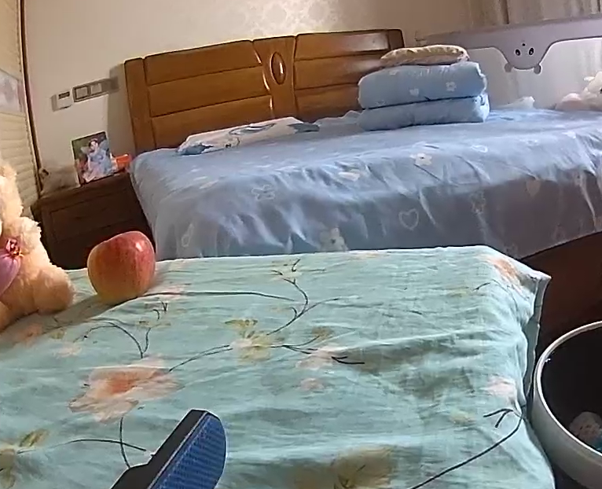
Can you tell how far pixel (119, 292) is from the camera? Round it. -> 56 centimetres
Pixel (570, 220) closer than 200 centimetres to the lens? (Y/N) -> Y
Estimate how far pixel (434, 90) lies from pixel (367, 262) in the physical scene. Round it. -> 150 centimetres
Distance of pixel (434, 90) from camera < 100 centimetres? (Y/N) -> N
